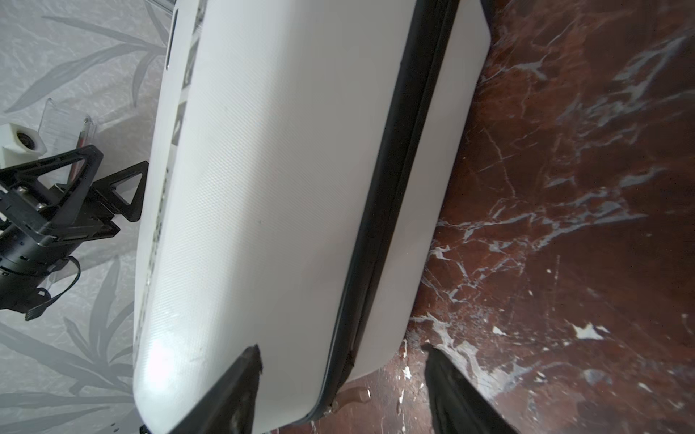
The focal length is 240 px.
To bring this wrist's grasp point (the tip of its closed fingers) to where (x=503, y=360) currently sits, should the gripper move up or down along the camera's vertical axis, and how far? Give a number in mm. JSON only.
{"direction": "down", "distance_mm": 48}

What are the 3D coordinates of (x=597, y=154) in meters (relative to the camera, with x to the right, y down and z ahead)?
(0.172, -0.040, 0.162)

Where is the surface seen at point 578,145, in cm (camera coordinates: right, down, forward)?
(16.7, -4.8, 17.0)

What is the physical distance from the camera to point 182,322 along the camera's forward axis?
0.11 metres

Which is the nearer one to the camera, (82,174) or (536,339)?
(536,339)

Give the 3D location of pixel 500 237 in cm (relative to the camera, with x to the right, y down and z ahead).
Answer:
(13.0, 1.4, 19.7)

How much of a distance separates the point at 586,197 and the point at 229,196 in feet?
0.72

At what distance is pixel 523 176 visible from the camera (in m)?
0.19

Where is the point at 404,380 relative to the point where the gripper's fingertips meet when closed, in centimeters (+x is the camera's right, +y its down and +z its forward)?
(6.5, 9.7, 14.4)

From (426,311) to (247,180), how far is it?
20.4 centimetres

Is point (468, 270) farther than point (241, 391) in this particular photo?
Yes

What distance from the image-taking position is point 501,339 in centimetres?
18.5

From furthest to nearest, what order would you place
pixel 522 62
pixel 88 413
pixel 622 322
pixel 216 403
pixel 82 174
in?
pixel 88 413 > pixel 82 174 > pixel 522 62 > pixel 622 322 > pixel 216 403

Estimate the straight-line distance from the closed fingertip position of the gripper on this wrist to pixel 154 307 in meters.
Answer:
0.09

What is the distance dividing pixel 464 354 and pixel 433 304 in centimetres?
4.3

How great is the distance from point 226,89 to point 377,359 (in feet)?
0.71

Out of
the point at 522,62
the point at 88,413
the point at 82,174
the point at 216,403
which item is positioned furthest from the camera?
the point at 88,413

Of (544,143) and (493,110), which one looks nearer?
(544,143)

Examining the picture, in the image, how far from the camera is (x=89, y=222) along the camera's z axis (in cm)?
28.7

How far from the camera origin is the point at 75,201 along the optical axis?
25.3 centimetres

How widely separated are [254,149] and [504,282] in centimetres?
20.0

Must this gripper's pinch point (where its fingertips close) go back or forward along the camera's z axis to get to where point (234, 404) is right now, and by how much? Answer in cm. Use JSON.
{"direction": "back", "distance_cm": 2.3}

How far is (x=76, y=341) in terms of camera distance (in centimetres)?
58.0

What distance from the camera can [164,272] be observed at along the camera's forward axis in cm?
11.3

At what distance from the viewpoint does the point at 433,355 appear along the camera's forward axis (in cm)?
8.5

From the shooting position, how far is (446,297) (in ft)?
0.73

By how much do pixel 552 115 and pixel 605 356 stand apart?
0.505 ft
